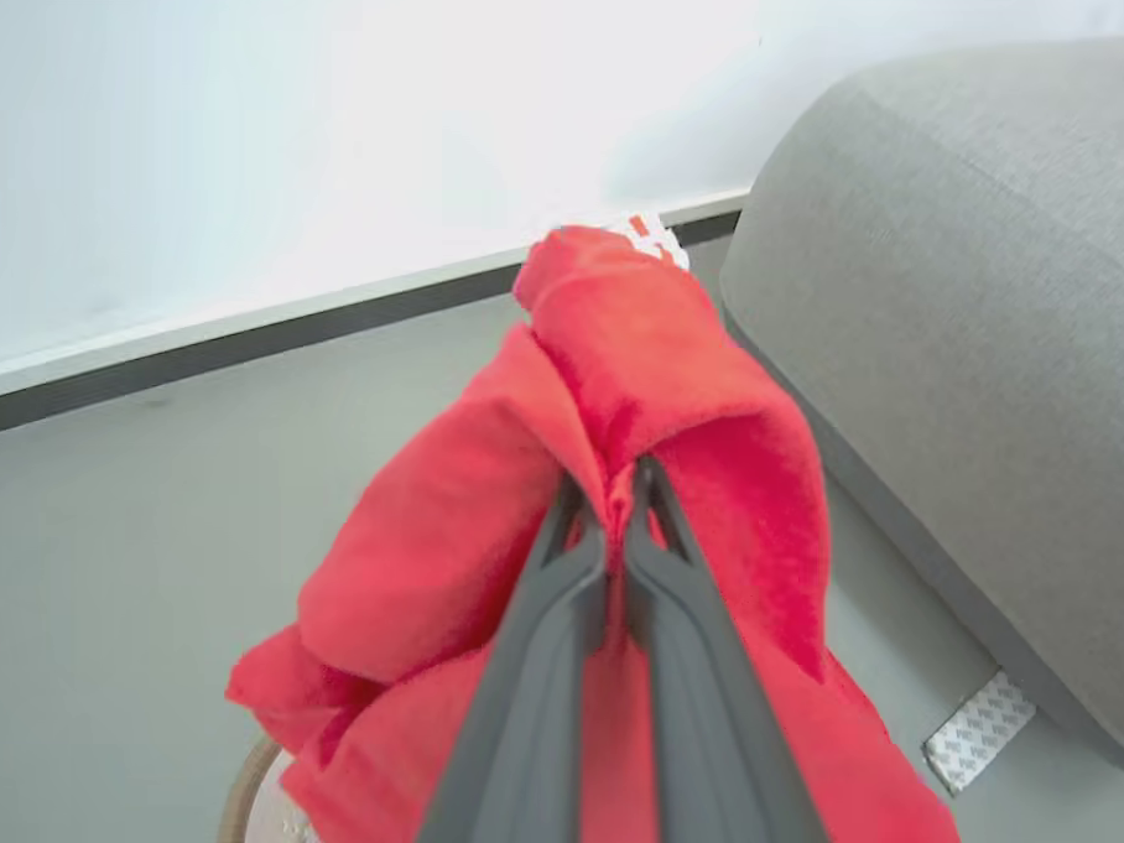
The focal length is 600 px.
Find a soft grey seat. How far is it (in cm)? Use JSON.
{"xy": [1060, 269], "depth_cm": 35.3}
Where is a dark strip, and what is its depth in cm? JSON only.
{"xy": [31, 405], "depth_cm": 52.9}
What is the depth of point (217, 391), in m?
0.586
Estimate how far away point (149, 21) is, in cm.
38.7
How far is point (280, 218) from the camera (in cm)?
53.3
